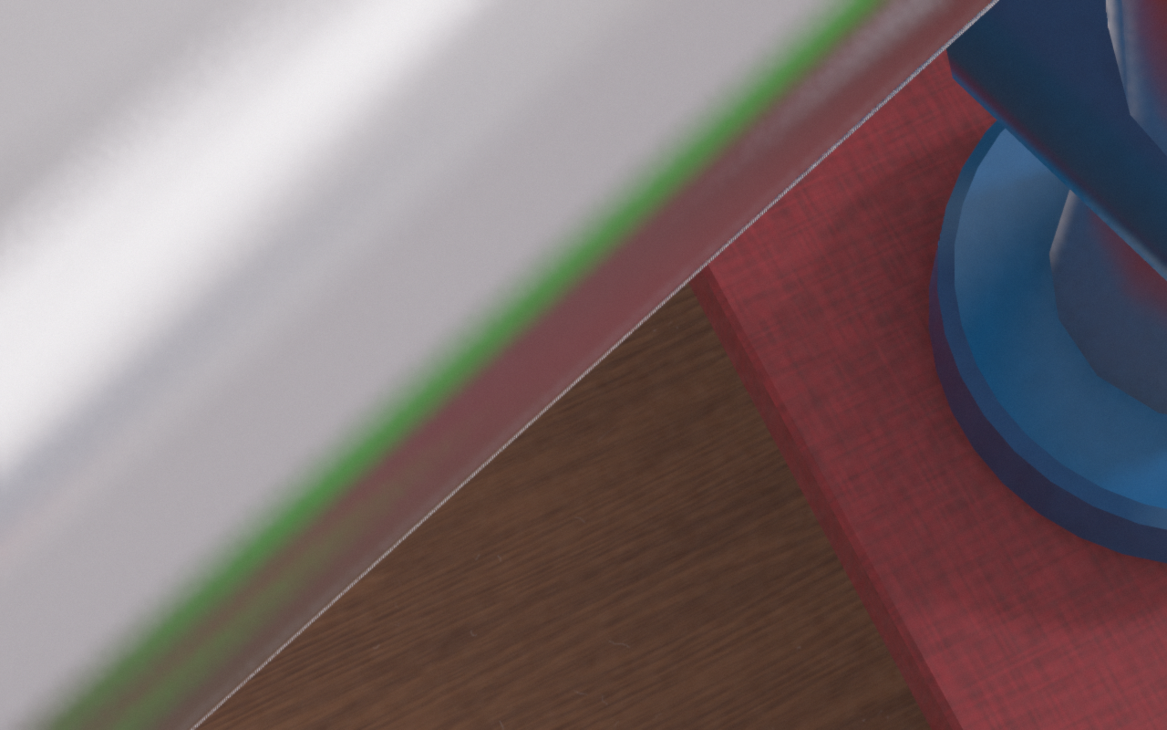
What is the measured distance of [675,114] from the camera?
0.26 metres

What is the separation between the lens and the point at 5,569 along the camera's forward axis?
0.25 metres

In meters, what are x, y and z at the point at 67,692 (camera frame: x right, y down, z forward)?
(-0.045, 0.028, 0.256)

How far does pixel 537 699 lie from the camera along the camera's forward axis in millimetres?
1449

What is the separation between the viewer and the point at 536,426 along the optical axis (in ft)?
4.91

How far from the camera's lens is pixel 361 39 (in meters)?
0.25

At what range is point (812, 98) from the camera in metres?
0.27

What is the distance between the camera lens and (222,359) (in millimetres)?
250

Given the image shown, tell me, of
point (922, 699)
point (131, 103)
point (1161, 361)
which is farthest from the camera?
point (922, 699)

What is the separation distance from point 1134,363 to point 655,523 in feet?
2.50

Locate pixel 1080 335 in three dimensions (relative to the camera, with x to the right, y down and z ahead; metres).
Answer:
(0.125, -0.007, 0.743)

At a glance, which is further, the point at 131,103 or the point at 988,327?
the point at 988,327

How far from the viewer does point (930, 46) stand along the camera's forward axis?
0.919 ft

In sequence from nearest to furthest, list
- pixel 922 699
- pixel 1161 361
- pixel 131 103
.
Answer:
pixel 131 103, pixel 1161 361, pixel 922 699

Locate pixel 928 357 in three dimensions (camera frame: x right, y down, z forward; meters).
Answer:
(0.092, -0.002, 0.787)

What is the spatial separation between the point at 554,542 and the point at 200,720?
1.20m

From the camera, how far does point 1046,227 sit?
76.1cm

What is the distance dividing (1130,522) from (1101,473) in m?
0.01

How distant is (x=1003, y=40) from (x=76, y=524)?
0.41 m

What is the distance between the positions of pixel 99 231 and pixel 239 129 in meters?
0.01

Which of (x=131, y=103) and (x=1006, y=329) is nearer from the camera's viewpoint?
(x=131, y=103)

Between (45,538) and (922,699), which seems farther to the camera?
(922,699)

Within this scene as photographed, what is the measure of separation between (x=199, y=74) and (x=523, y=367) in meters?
0.04
